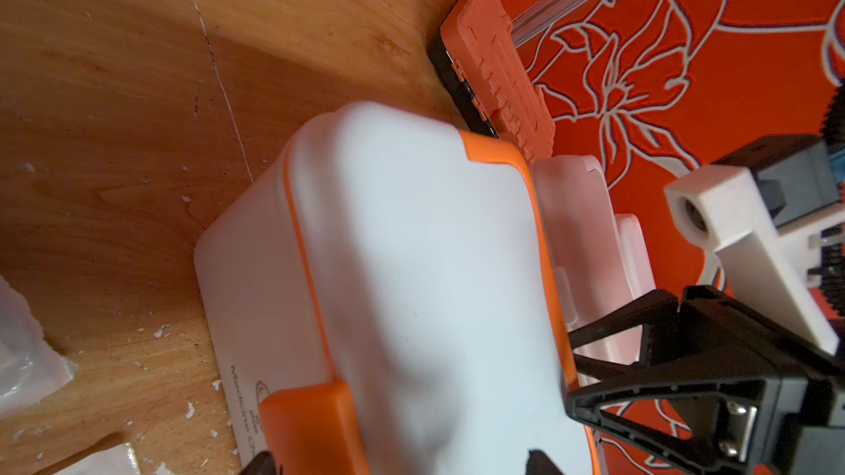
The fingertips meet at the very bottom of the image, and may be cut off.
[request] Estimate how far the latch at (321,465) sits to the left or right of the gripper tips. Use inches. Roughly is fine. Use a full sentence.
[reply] The horizontal offset in the image from the tool tip to the latch at (321,465) is 1 inch to the left.
